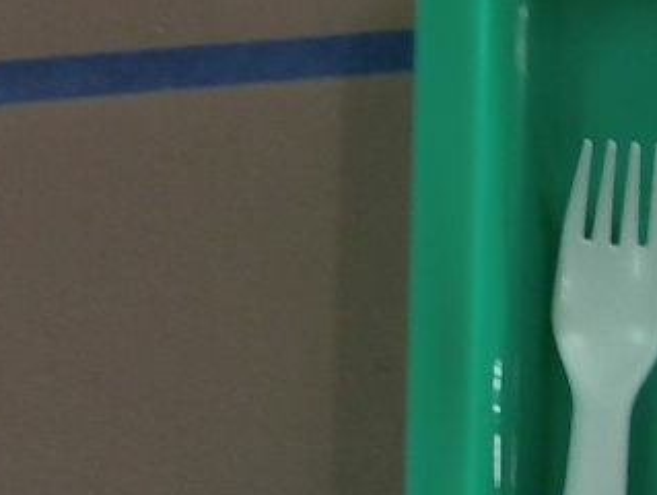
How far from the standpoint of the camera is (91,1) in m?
0.226

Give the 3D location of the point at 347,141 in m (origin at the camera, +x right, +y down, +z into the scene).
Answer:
(0.004, -0.025, 0.223)

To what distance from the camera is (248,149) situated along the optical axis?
0.226 m

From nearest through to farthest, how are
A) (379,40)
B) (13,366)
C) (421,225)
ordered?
(421,225)
(379,40)
(13,366)

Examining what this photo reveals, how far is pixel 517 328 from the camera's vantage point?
0.215 m

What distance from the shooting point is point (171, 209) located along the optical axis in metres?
0.230

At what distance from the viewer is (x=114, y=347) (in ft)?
0.777

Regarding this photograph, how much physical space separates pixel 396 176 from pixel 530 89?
0.037m

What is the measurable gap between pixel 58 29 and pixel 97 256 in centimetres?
5.4

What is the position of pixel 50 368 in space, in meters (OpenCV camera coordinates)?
(-0.065, 0.028, 0.239)

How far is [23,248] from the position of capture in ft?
0.774

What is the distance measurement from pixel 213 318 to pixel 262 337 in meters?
0.012

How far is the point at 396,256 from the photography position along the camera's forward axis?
0.741 ft

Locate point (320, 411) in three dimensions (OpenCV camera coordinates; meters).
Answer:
(-0.002, 0.039, 0.233)

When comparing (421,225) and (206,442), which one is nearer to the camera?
(421,225)

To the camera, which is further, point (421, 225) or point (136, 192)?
point (136, 192)

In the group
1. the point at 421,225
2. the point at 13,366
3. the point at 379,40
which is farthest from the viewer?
the point at 13,366

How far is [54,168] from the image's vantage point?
23.2cm

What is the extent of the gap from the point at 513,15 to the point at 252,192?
0.241 feet

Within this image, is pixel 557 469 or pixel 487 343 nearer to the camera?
pixel 487 343

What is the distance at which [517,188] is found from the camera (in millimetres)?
210

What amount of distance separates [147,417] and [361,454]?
0.169 ft
